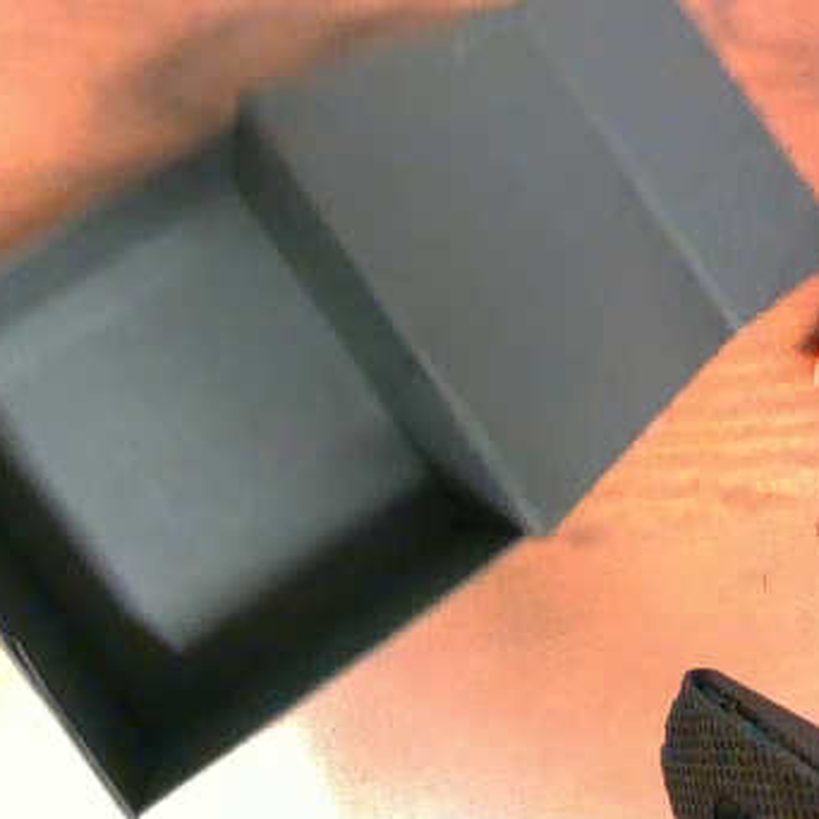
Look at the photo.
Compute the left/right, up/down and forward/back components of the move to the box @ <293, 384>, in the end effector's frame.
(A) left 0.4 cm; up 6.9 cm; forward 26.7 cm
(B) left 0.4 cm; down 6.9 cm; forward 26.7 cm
B
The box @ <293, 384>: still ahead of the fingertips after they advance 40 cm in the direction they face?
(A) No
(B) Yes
A
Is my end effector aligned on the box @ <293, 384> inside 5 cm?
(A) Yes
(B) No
B
